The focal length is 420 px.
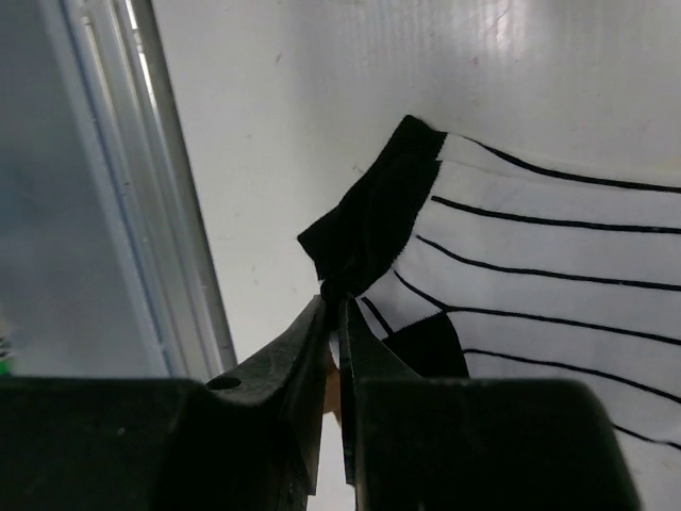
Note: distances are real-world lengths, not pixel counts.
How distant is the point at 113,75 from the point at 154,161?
5.4cm

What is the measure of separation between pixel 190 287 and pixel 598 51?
0.237 m

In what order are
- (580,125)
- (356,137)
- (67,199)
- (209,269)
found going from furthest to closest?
(67,199) > (209,269) > (356,137) > (580,125)

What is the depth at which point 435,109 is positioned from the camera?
139mm

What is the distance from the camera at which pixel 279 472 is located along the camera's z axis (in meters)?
0.071

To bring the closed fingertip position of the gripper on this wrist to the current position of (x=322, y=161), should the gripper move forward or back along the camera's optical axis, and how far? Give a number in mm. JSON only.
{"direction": "forward", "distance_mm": 24}

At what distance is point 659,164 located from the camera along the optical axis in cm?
10.9

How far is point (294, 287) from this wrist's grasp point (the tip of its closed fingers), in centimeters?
6.3

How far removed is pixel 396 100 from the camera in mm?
146

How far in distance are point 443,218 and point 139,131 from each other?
0.188 meters

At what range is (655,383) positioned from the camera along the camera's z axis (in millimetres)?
127

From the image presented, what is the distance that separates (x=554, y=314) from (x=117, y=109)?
25.5 centimetres

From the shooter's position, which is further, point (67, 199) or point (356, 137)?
point (67, 199)

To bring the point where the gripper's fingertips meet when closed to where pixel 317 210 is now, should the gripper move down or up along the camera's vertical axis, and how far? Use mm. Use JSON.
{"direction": "up", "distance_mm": 37}

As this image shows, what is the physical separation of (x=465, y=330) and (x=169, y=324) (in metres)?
0.217

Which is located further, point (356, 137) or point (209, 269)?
point (209, 269)

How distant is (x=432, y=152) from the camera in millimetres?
142

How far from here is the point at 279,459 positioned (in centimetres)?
7.1

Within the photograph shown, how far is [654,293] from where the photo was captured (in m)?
0.119

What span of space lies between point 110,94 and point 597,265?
26.6 centimetres

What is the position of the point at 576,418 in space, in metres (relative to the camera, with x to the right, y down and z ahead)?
(0.018, 0.013, 0.032)

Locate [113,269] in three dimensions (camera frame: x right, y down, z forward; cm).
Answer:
(-18.0, 1.3, 31.7)

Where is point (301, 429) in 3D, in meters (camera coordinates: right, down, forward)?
(-0.011, 0.041, 0.098)

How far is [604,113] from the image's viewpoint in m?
0.113

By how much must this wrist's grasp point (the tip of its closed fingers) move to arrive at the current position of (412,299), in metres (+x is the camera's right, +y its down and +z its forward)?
(0.030, -0.001, 0.013)

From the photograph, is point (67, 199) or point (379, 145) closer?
point (379, 145)

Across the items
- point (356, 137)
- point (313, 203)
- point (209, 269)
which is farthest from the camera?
point (209, 269)
